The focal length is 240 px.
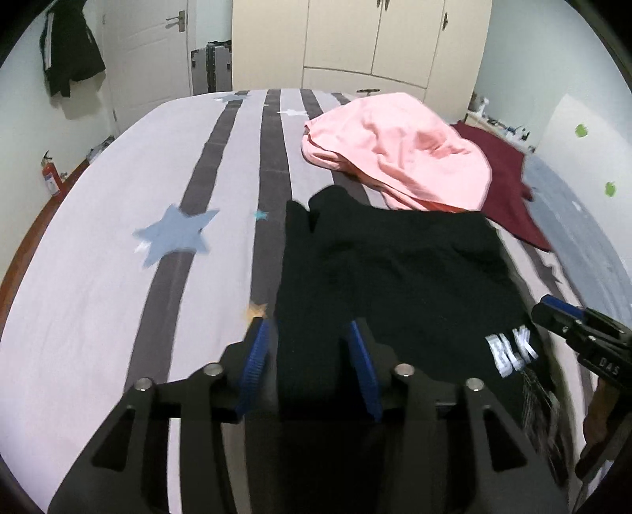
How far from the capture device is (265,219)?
0.254 m

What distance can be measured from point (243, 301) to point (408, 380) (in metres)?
0.148

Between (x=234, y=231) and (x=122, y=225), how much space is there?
0.158 m

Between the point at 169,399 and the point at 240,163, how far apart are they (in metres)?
0.326

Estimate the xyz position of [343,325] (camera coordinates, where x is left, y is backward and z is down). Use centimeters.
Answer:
(-2.5, -16.7, 4.7)

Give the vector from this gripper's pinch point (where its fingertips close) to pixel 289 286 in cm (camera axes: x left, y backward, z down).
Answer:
(1.4, -5.7, -1.4)

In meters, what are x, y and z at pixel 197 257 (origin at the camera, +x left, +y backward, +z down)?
(0.106, -0.216, -0.002)

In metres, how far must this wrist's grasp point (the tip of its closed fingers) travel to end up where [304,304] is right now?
0.047

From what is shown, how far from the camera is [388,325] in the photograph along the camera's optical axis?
16.7 cm

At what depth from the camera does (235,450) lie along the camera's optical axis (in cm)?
11.6

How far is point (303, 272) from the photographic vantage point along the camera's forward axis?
195 mm

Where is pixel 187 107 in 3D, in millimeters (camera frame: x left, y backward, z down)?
(344, -534, -432)

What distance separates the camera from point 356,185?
12.27 inches

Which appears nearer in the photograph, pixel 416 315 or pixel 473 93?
pixel 416 315

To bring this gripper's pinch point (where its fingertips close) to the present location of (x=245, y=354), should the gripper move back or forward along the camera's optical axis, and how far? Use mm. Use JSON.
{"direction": "back", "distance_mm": 41}

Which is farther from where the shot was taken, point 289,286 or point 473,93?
point 473,93

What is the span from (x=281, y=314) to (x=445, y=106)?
1.809 metres

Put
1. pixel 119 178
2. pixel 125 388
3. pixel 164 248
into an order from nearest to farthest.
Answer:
pixel 125 388 → pixel 164 248 → pixel 119 178

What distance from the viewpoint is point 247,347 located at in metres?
0.095

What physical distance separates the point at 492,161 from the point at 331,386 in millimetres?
486

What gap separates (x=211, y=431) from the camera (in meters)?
0.049

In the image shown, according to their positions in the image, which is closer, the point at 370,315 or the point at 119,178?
the point at 370,315

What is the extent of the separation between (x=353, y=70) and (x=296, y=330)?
4.771 ft

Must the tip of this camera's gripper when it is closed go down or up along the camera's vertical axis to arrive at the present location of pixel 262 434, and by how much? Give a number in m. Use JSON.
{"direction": "down", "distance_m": 0.078}

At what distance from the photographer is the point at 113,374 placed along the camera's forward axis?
0.438 ft

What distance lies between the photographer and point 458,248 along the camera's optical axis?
212mm

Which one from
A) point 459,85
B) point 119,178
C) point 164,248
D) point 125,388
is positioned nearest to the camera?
point 125,388
